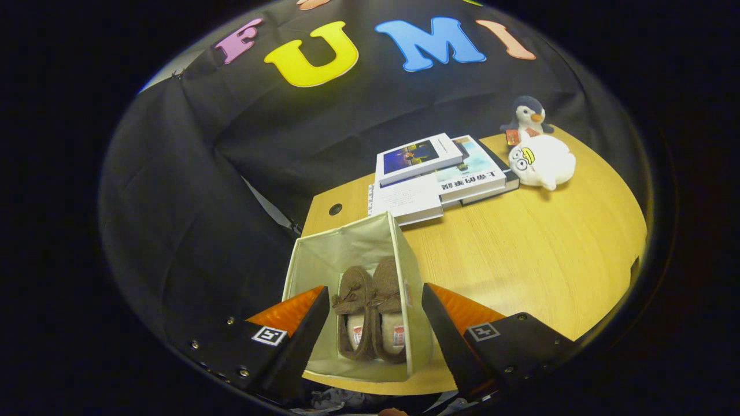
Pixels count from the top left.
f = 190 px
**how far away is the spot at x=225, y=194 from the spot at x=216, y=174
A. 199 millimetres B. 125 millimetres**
B. 125 millimetres

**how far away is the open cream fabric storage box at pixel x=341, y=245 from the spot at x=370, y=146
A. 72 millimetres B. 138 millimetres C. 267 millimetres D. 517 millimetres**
D. 517 millimetres

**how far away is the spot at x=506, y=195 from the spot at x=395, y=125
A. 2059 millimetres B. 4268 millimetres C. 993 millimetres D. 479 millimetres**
D. 479 millimetres

